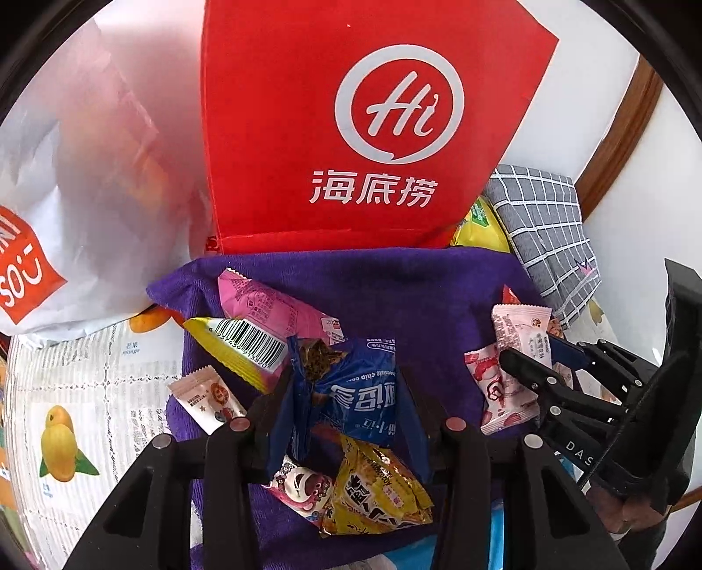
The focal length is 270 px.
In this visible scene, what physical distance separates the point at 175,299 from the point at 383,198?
0.165 metres

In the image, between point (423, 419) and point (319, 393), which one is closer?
point (423, 419)

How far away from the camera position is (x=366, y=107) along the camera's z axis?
120 mm

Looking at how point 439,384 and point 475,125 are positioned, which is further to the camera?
point 439,384

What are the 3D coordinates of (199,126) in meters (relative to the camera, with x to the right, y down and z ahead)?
(-0.133, -0.162, 0.178)

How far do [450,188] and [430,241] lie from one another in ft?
0.209

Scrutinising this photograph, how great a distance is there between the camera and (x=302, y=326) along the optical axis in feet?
0.441

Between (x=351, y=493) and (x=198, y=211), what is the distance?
0.752 feet

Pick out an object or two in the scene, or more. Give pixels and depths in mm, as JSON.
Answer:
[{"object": "blue packet", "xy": [356, 386], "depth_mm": 103}]

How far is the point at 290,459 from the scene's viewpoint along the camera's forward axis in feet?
0.411

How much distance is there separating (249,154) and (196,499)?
0.194 metres

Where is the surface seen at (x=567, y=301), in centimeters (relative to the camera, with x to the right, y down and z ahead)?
(28.1, -0.4, 25.8)

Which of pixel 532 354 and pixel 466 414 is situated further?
pixel 466 414

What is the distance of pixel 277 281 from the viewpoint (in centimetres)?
20.0

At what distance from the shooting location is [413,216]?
0.209m

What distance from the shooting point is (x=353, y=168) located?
15.7 cm

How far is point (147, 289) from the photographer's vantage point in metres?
0.154

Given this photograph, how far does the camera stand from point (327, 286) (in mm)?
217
